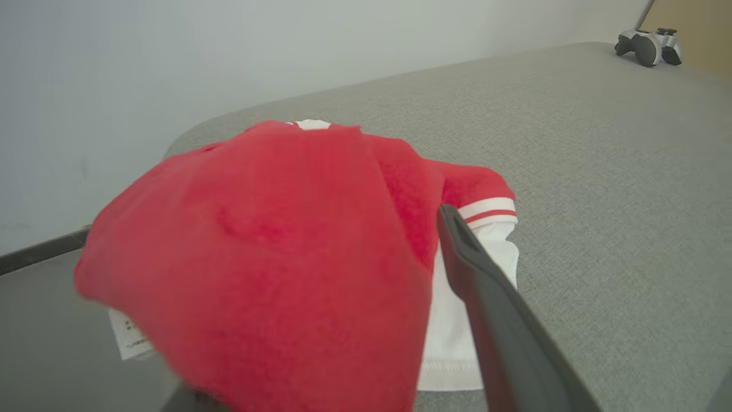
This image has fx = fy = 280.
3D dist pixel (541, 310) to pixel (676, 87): 54.4 cm
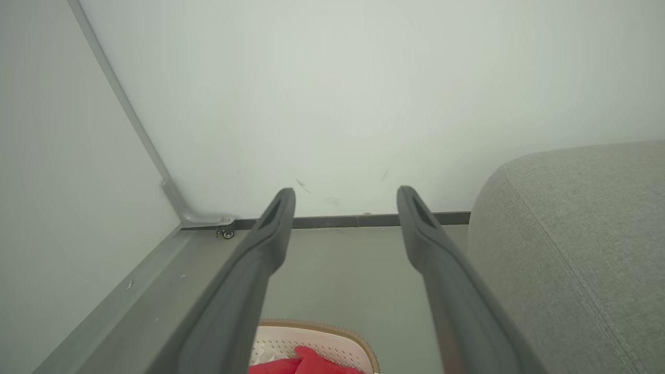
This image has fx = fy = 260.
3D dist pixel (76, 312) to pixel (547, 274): 97.7 cm
